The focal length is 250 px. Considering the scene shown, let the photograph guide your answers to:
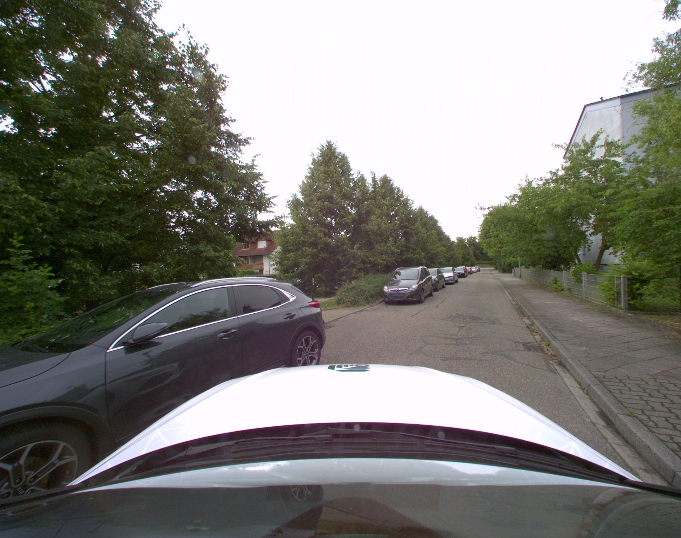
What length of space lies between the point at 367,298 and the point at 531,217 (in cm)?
1249

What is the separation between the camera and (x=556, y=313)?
7192 millimetres

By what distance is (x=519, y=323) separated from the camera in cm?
687

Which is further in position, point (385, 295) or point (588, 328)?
point (385, 295)

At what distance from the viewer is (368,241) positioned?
1558cm

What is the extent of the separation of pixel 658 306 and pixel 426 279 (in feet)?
22.9

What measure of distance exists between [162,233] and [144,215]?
64 cm

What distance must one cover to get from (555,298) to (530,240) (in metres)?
5.98

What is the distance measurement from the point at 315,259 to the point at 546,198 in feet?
42.2

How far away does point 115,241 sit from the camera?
510cm

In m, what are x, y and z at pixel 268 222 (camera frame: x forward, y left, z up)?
(8.08, 2.44, 1.41)

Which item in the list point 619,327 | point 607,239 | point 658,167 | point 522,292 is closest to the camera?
point 658,167

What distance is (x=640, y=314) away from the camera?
20.5 feet

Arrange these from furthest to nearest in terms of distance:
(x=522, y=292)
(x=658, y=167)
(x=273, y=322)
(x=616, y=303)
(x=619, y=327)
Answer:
1. (x=522, y=292)
2. (x=616, y=303)
3. (x=619, y=327)
4. (x=658, y=167)
5. (x=273, y=322)

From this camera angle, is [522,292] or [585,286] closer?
[585,286]

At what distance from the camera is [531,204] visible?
13.6m

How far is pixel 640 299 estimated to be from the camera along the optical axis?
661 centimetres

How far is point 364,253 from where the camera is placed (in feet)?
50.3

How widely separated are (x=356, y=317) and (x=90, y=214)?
6.90 meters

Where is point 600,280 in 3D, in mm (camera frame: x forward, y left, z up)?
(7673, -7703, -379)

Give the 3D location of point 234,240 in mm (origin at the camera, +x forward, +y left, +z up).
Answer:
(8337, 3614, 876)

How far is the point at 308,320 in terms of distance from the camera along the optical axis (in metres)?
3.81

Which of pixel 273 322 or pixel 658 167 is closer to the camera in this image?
pixel 273 322
